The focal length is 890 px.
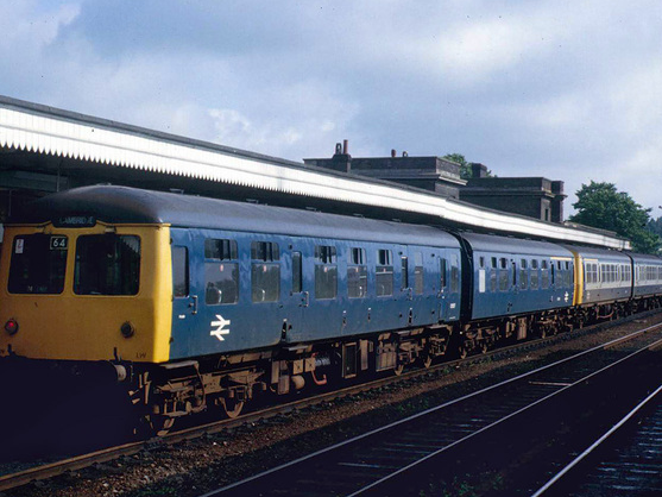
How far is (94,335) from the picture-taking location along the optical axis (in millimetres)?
12015

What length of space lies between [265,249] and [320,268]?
1825 millimetres

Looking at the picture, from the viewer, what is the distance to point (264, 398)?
56.2 ft

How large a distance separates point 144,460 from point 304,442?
244cm

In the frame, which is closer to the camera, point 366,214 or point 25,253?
point 25,253

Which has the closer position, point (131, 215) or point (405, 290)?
point (131, 215)

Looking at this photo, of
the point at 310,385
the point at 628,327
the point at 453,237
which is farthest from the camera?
the point at 628,327

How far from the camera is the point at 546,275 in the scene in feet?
98.5

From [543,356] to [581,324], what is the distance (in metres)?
12.5

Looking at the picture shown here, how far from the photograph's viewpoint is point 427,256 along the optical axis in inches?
810

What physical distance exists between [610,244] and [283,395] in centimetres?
4900

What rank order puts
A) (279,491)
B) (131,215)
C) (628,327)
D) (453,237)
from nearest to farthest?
(279,491), (131,215), (453,237), (628,327)

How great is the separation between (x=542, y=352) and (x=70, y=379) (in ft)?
57.1

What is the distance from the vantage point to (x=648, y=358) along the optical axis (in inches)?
983

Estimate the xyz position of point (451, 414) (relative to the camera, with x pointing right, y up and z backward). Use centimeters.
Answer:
(208, -287, -1532)

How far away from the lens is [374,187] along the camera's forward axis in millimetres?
23873

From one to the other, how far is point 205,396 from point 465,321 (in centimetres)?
1142

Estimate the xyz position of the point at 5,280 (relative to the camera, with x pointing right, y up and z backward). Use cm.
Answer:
(-460, -45, -1290)

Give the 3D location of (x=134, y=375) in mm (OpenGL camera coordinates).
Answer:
(-2583, -1673, -11899)

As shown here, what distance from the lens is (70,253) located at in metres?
12.4

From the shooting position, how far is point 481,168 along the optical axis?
73274mm

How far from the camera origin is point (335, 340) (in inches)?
670

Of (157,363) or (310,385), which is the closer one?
(157,363)
